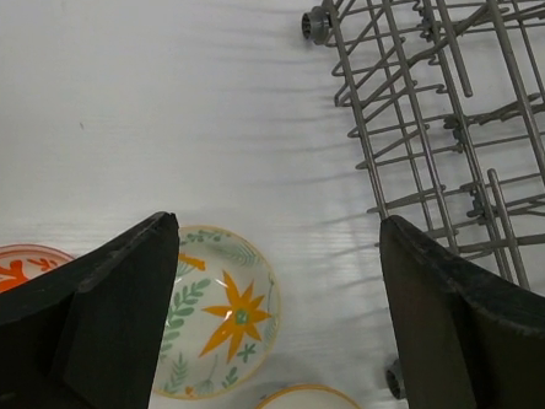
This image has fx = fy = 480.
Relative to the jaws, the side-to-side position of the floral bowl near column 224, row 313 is 2.2 in to the left.
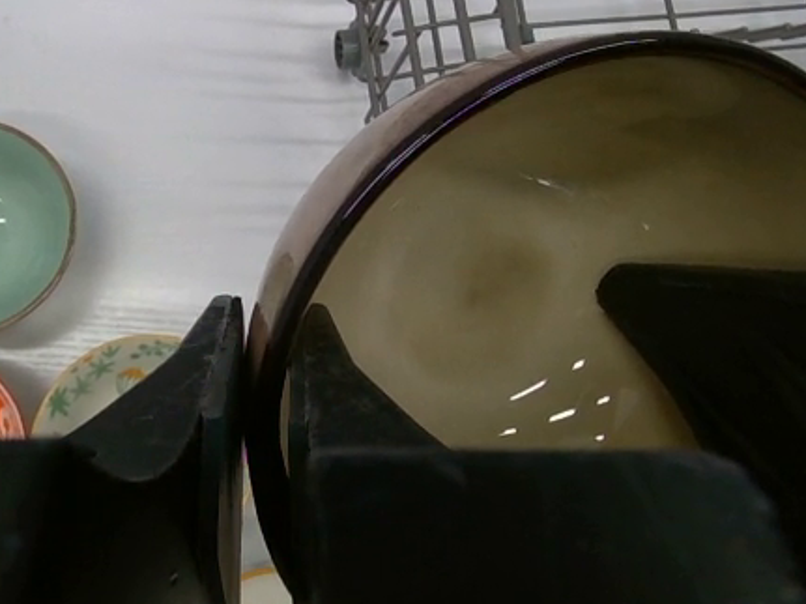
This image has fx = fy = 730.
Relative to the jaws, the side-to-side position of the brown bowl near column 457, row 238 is 1.6 in to the right.
